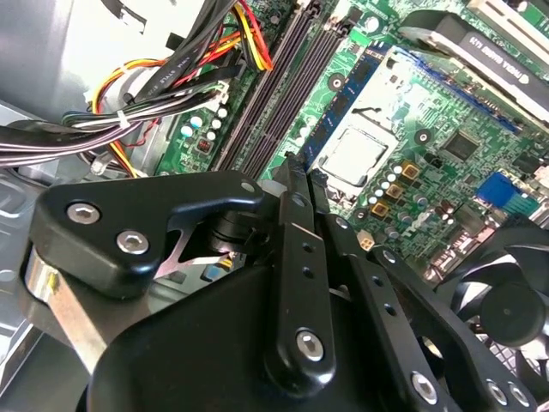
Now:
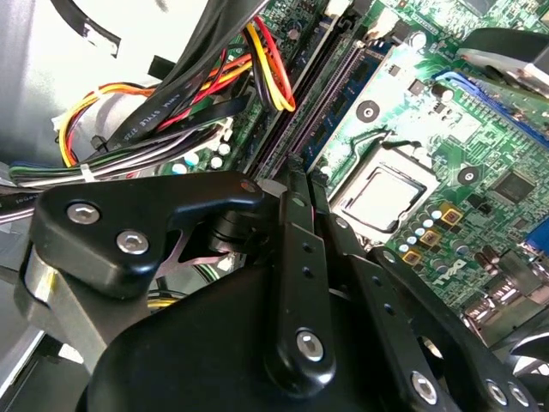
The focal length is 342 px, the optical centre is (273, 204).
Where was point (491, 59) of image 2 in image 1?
[417, 32]
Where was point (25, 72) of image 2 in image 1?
[63, 55]
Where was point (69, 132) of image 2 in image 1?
[99, 101]
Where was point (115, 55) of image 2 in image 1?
[142, 32]
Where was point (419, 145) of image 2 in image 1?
[380, 110]
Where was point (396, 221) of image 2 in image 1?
[365, 177]
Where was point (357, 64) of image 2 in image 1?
[324, 43]
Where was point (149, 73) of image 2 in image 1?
[166, 46]
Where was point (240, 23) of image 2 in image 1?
[232, 0]
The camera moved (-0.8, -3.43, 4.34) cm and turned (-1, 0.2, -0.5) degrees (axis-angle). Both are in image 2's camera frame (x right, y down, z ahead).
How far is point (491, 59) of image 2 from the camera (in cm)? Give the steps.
Same point in image 1: (417, 32)
Lens distortion: small
With the camera's turn undone = (417, 32) rotated by (1, -0.2, 0.5) degrees = (418, 26)
Shift in x = 418 − 491 = -73 px
Pixels from centre = 418 − 273 = 145 px
Depth = (focal length × move right − pixels from centre × move ahead) ÷ shift = (342 × (-0.8) − 145 × 4.34) ÷ (-73) = (-273.6 − 629.3) ÷ (-73) = -902.9 ÷ (-73) = 12.4 cm
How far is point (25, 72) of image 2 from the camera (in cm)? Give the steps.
Same point in image 1: (63, 55)
Lens distortion: small
With the camera's turn undone = (63, 55) rotated by (1, -0.2, 0.5) degrees = (61, 46)
Shift in x = 61 − 25 = 36 px
Pixels from centre = 61 − 273 = -212 px
Depth = (focal length × move right − pixels from centre × move ahead) ÷ shift = (342 × (-0.8) − (-212) × 4.34) ÷ 36 = (-273.6 − (-920.08)) ÷ 36 = 646.48 ÷ 36 = 18.0 cm
